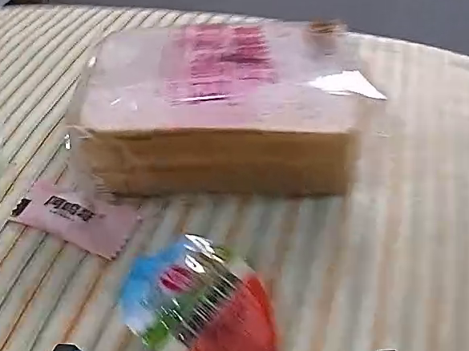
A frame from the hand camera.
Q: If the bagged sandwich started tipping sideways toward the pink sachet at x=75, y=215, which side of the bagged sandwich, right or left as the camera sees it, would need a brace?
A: left
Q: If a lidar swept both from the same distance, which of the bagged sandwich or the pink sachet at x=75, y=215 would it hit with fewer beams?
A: the pink sachet
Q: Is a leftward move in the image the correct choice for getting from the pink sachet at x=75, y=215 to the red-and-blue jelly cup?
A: no
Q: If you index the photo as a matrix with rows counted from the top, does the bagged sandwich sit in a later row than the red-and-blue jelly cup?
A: no
